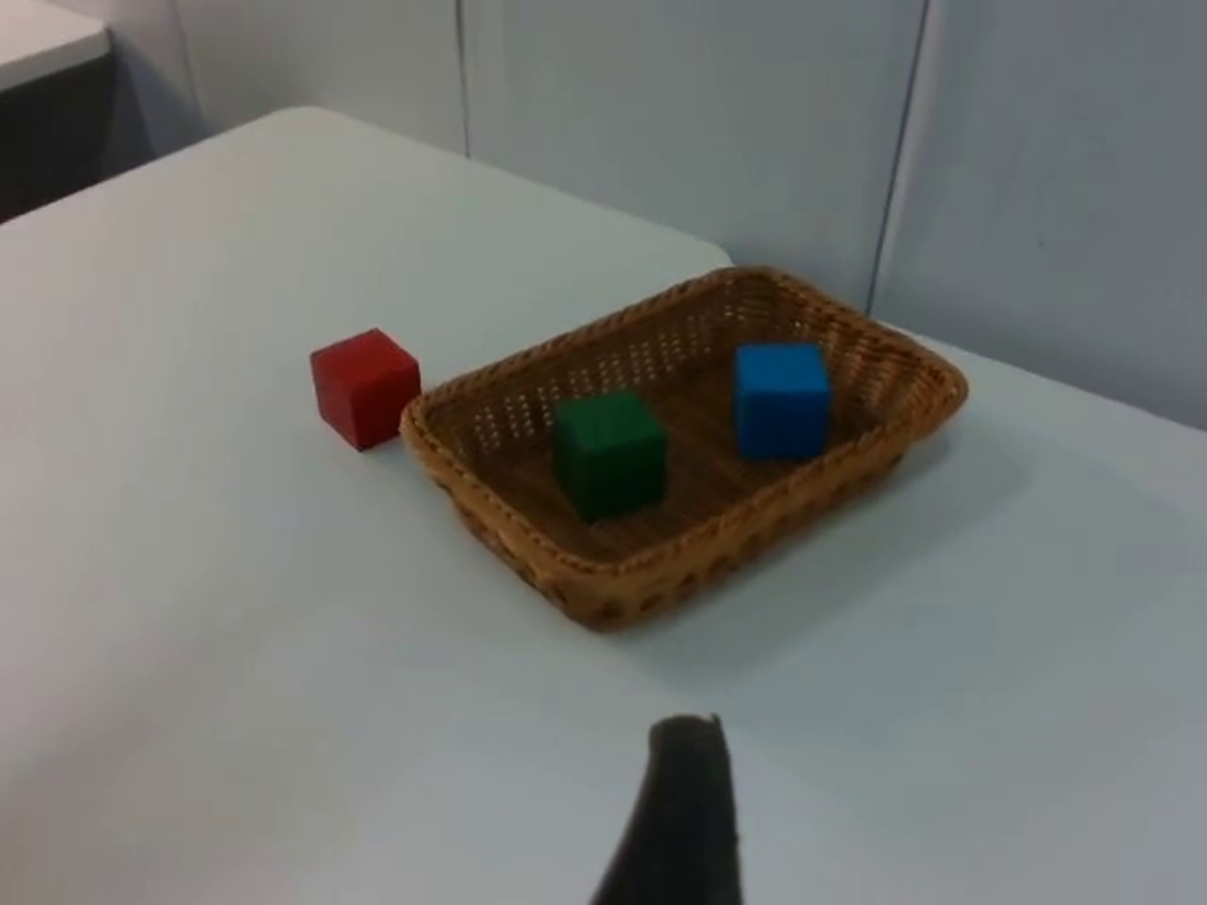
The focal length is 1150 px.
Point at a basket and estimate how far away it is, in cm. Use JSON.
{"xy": [661, 575], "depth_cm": 54.2}
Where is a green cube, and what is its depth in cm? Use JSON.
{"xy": [608, 451], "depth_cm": 61.5}
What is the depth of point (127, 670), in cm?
57.3
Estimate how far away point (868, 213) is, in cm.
82.5
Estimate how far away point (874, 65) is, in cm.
76.5
